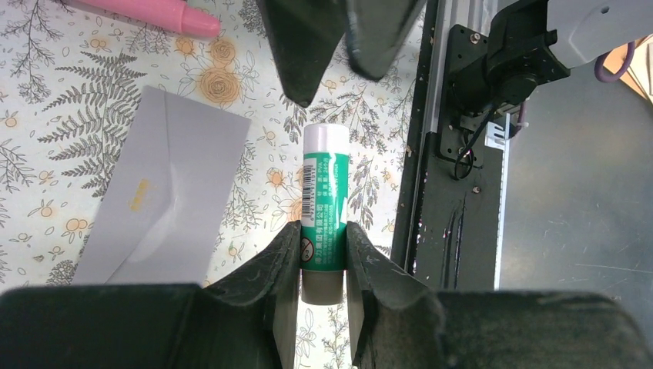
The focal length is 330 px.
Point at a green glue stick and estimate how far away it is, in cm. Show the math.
Location: (325, 136)
Opposite edges: (321, 305), (327, 124)
Size in the image = √((327 − 321)² + (305 − 124)²) = 181 px
Physical size ≈ 7.3 cm
Depth = focal length × physical size ÷ size in the image = 330 × 7.3 ÷ 181 = 13.3 cm
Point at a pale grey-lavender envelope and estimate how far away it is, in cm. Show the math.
Location: (157, 221)
Opposite edges: (109, 184), (220, 221)
Size in the image = √((220 − 109)² + (221 − 184)²) = 117 px
Physical size ≈ 10.9 cm
Depth = focal length × physical size ÷ size in the image = 330 × 10.9 ÷ 117 = 30.7 cm
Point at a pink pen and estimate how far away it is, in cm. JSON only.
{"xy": [169, 14], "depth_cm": 33.0}
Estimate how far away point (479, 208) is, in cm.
43.7
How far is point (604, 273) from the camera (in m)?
0.491
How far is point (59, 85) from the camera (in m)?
0.315
